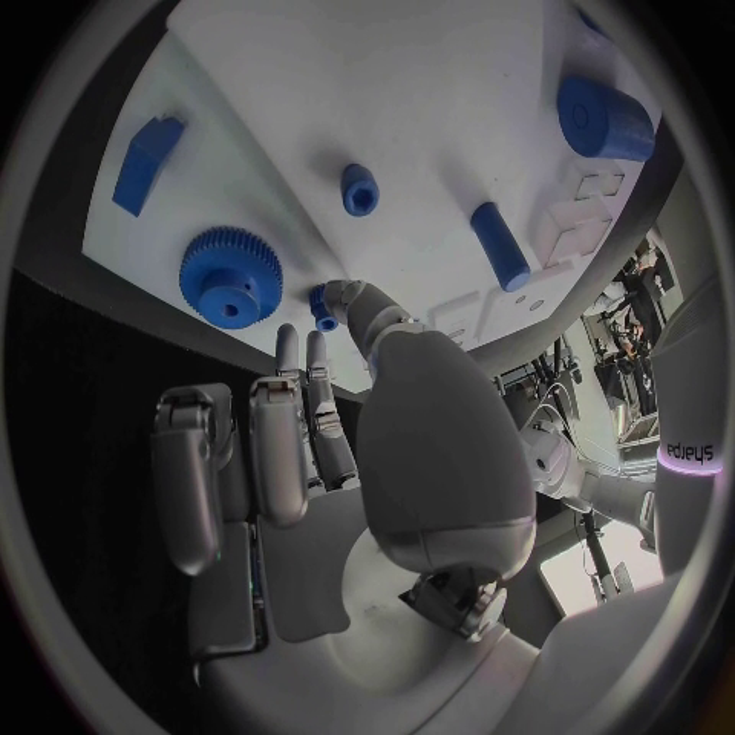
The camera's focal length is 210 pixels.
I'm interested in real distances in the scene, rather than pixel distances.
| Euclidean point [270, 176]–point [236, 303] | 2 inches |
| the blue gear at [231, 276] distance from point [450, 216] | 4 inches |
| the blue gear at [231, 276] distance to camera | 3 inches |
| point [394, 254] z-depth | 4 inches |
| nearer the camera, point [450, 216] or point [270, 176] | point [270, 176] |
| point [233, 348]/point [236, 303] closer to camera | point [236, 303] |
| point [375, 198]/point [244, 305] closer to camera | point [375, 198] |
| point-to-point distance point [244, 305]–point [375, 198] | 3 inches |
